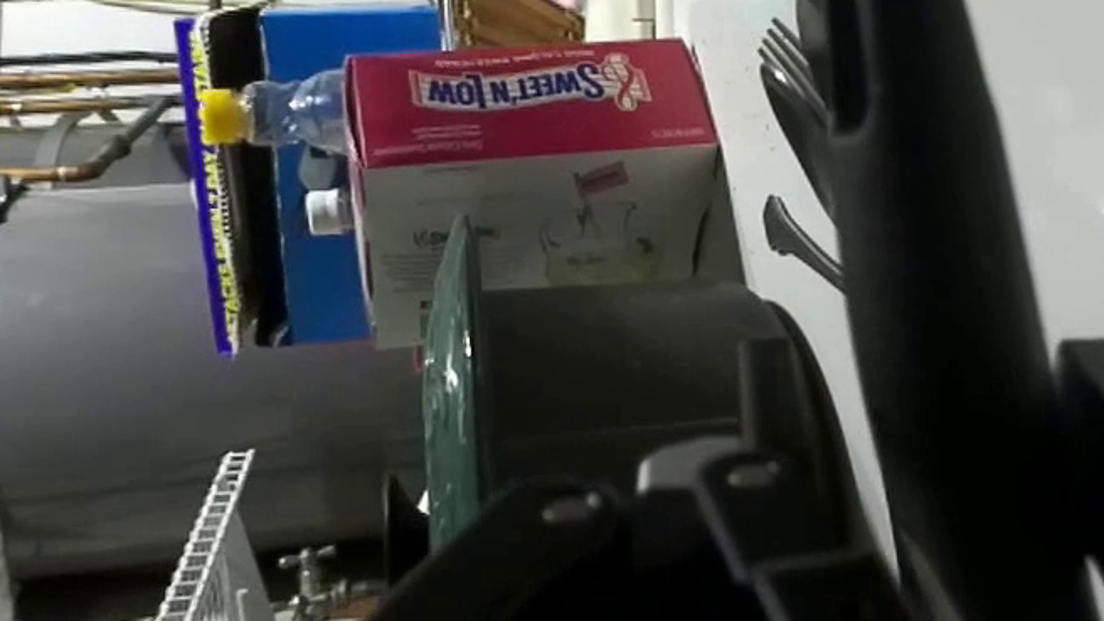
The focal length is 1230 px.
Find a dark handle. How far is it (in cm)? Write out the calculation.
Position in the image: (933, 244)
Endpoints: (846, 282), (1023, 243)
Size in the image = √((1023 − 846)² + (282 − 243)²) = 181 px
Actual size ≈ 2.1 cm
Distance from the camera = focal length × actual size / size in the image = 1230 × 2.1 / 181 = 14.3 cm
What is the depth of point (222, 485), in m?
1.043
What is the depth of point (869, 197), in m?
0.138
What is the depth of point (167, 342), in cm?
137.5
